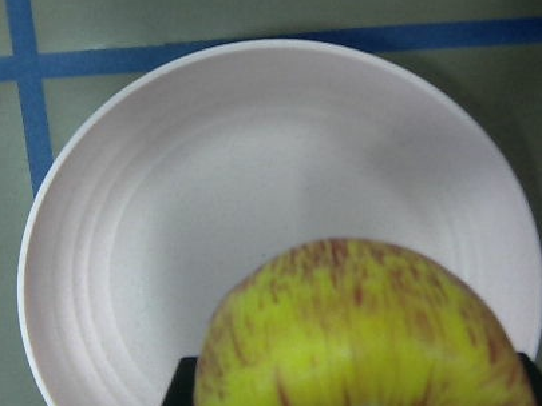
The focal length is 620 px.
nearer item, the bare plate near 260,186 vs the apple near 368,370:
The apple
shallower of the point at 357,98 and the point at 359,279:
The point at 359,279
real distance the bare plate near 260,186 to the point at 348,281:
12.4 centimeters
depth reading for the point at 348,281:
13.0 centimeters
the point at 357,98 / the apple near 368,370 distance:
13.3 centimeters
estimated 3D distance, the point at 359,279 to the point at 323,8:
14.0 centimeters
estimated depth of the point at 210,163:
24.8 centimeters
